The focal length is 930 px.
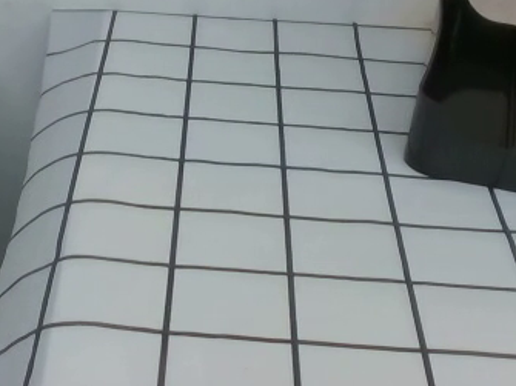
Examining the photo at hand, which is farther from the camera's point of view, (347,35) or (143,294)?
(347,35)

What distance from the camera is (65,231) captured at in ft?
1.354

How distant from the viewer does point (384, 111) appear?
20.59 inches

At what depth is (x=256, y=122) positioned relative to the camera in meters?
0.502

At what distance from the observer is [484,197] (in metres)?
0.463

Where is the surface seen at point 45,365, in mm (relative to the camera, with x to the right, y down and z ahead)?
(-81, 66, 346)

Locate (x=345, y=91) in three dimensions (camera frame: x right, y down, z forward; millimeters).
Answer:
(49, -57, 539)

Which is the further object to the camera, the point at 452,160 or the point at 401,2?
the point at 401,2

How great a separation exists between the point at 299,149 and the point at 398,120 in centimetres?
6.6

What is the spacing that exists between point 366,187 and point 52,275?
162 mm

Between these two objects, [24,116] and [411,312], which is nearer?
[411,312]

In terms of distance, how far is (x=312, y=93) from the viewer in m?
0.533

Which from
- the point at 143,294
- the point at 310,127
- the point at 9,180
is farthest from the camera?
the point at 9,180

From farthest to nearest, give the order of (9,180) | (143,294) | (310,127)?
(9,180)
(310,127)
(143,294)

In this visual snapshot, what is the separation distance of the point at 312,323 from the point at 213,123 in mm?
156

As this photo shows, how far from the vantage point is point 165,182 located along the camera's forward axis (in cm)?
44.9

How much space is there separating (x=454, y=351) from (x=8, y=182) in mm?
397

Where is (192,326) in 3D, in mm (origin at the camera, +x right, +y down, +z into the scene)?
(-26, 54, 369)

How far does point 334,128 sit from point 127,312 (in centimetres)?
18.3

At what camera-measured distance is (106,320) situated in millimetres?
367

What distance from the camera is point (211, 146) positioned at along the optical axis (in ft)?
1.568

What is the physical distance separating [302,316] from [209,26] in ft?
0.867

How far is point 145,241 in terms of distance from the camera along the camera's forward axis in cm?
41.0
